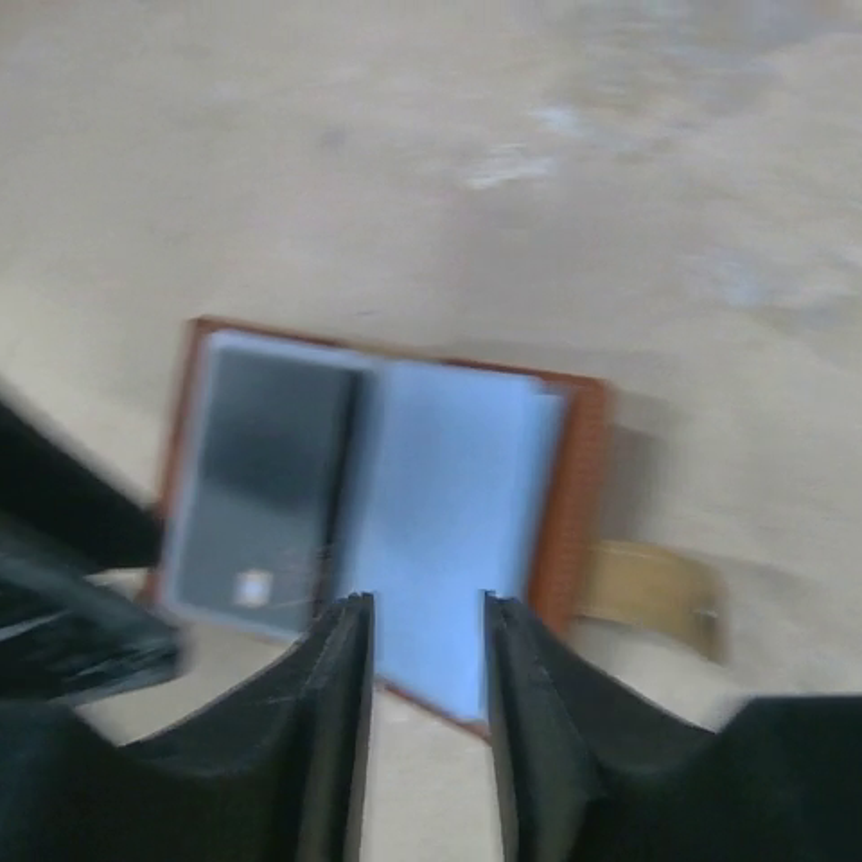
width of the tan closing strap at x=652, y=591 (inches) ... 1
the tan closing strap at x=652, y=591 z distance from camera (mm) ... 225
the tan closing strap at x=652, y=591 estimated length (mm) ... 38
